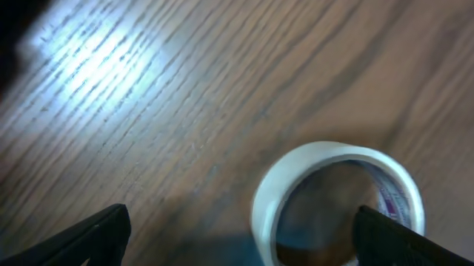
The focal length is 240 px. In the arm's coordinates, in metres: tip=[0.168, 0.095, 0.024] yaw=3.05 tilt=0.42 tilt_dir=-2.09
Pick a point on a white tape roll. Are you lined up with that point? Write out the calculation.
White tape roll: pixel (316, 154)
Going straight down, the gripper lands at: (224, 188)
Offset right in the picture: about 0.042 m
Offset up in the picture: about 0.022 m
Picture right, in the arm's axes = (cos(yaw), sin(yaw)) = (cos(3.05), sin(3.05)) = (-0.996, 0.091)
Picture up, in the arm's axes = (-sin(yaw), cos(yaw)) = (-0.091, -0.996)
Move = offset right * picture right + offset up * picture up = 0.042 * (-0.996, 0.091) + 0.022 * (-0.091, -0.996) = (-0.044, -0.018) m
Goal = tip + move = (0.168, 0.095) + (-0.044, -0.018) = (0.124, 0.077) m
Length of the move = sqrt((-0.044)^2 + (-0.018)^2) = 0.048 m
Lined up (within 0.02 m)? 0.048 >= 0.02, so no
